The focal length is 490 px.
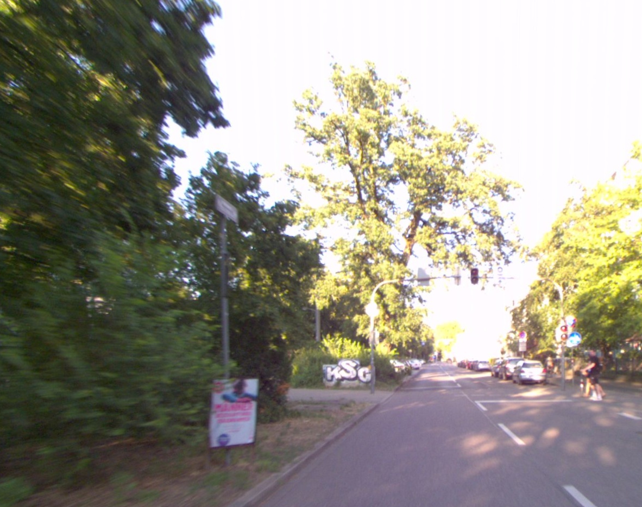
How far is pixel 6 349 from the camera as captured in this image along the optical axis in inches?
219

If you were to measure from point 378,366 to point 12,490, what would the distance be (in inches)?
841

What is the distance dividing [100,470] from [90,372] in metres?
2.38

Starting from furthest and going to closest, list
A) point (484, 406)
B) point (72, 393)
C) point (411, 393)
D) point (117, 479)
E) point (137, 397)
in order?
point (411, 393)
point (484, 406)
point (117, 479)
point (72, 393)
point (137, 397)

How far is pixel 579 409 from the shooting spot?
44.1ft

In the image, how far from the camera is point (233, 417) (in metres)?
6.35

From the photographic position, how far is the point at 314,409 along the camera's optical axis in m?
14.5

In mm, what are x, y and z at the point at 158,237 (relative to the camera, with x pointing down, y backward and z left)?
(-147, -7722, 2127)

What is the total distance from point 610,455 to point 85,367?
7427 millimetres

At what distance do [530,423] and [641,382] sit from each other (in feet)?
55.4

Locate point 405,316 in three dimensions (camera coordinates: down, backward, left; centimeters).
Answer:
(434, -3479, -613)

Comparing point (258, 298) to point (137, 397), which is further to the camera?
point (258, 298)

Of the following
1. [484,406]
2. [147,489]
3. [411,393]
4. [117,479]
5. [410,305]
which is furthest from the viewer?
[410,305]

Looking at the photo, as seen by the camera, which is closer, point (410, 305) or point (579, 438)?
point (579, 438)

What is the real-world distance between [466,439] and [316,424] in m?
3.87

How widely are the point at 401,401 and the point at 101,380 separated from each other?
51.4ft

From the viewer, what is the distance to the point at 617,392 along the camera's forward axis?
18.8 m

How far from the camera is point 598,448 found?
7.58 metres

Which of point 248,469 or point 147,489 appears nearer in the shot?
point 147,489

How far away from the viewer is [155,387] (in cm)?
515

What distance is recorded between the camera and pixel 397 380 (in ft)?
91.7

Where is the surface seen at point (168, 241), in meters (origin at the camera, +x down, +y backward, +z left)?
(-0.09, -7.79, 2.03)

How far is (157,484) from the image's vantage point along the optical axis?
6.10 m
